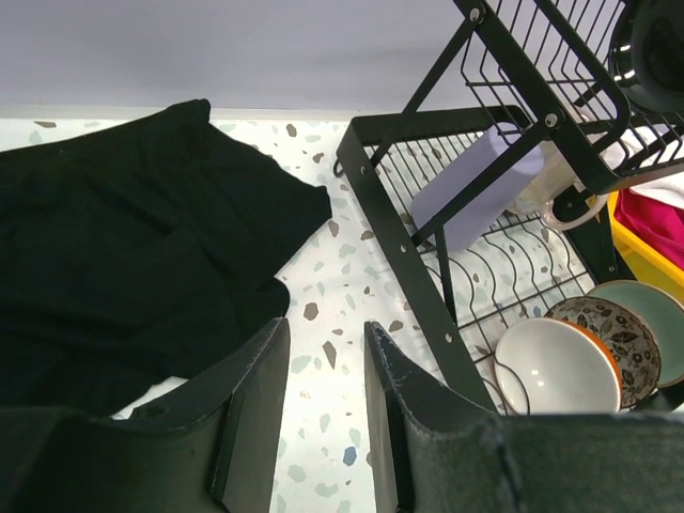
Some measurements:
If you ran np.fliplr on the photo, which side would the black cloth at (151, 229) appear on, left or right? Right.
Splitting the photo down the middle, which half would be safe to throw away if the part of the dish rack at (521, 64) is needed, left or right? Left.
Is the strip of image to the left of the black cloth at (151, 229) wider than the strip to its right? No.
